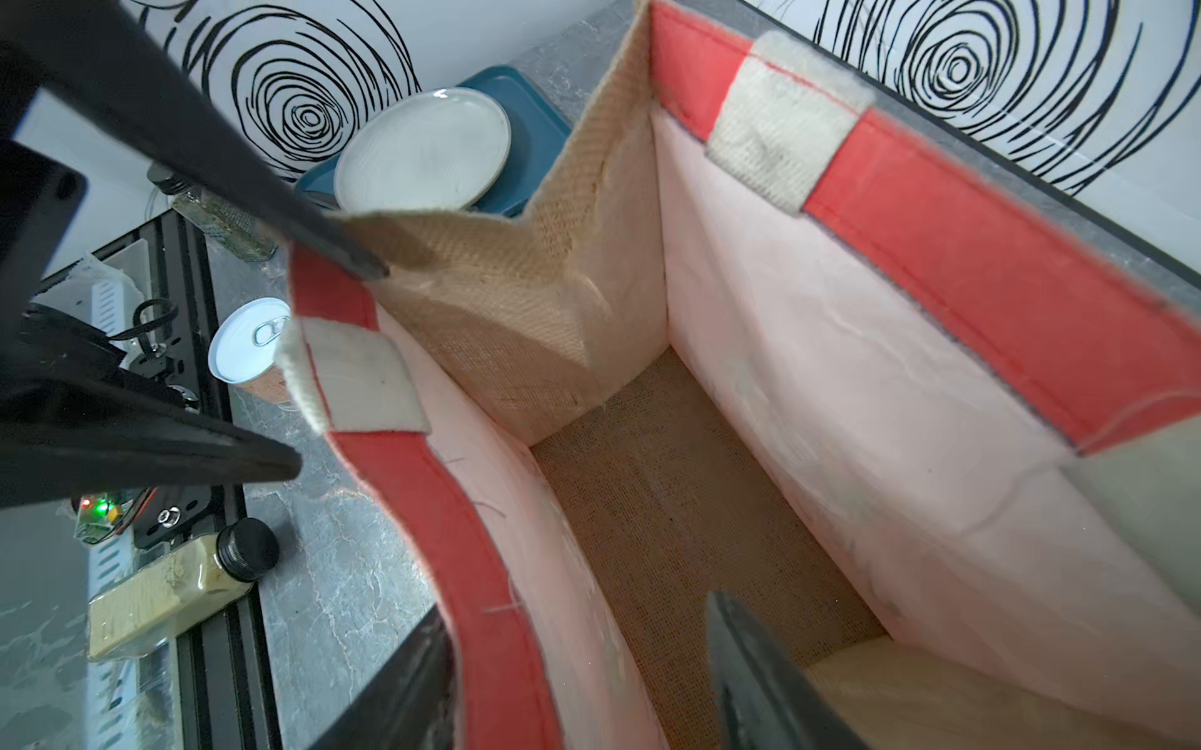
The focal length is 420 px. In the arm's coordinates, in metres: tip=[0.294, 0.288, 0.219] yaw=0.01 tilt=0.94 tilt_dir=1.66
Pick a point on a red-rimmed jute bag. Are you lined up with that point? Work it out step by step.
Red-rimmed jute bag: pixel (845, 389)
Where the gripper would land, going straight down: (626, 608)
Error right in the picture: about 0.094 m
Error up in the picture: about 0.072 m
Picture right, in the arm's axes = (cos(yaw), sin(yaw)) = (cos(0.01), sin(0.01)) = (1.000, 0.010)
Picture up, in the arm's axes = (-sin(yaw), cos(yaw)) = (-0.010, 1.000)
Move = error right * picture right + error up * picture up = 0.094 * (1.000, 0.010) + 0.072 * (-0.010, 1.000) = (0.093, 0.073) m
Goal = tip + move = (0.294, 0.288) + (0.093, 0.073) = (0.387, 0.361) m
Length of the move = sqrt(0.093^2 + 0.073^2) = 0.118 m
Lined up (within 0.02 m)? 0.118 >= 0.02, so no
